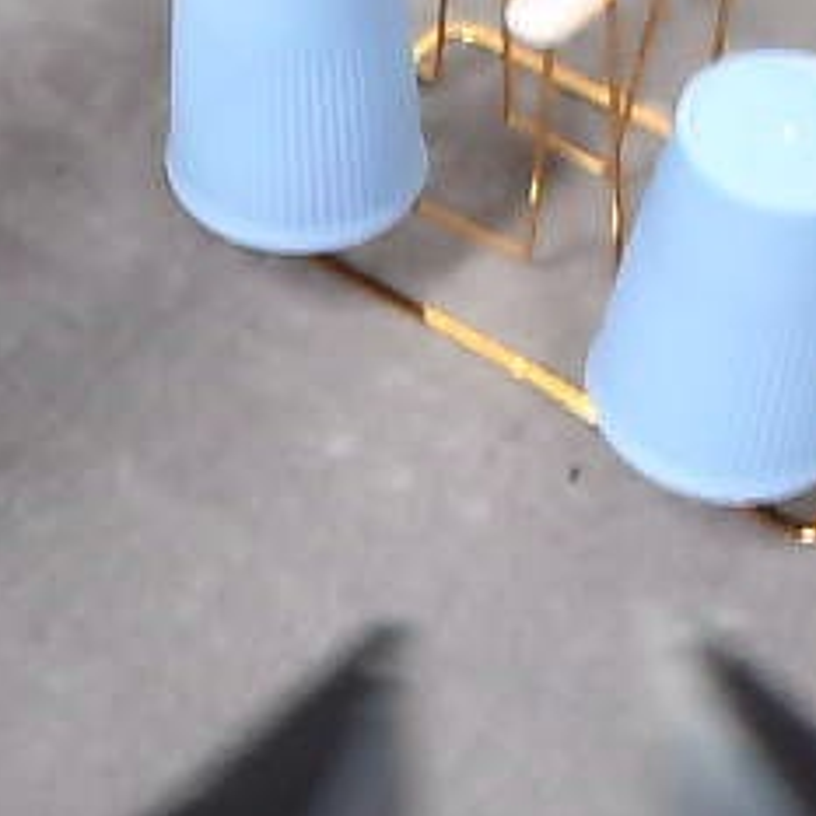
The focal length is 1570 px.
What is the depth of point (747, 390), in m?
0.411
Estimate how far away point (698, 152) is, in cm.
37.6
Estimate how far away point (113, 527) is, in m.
0.470
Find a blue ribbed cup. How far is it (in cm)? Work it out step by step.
Location: (295, 127)
Edge pixels: (173, 35), (408, 35)
Size in pixels = 408 − 173 = 235 px
True size ≈ 6.3 cm
Depth = focal length × true size ÷ size in pixels = 1570 × 6.3 ÷ 235 = 42.1 cm
